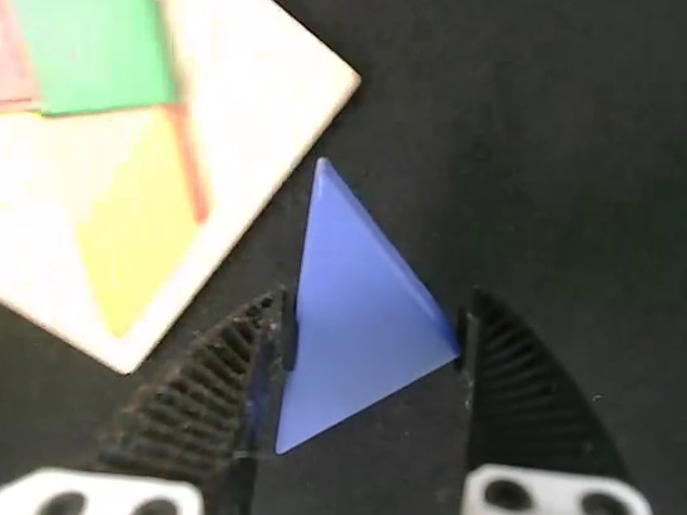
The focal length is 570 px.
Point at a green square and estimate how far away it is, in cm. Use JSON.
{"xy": [92, 23], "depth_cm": 15.2}
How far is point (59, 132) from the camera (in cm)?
16.2
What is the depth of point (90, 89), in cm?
15.8
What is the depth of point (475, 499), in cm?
7.6
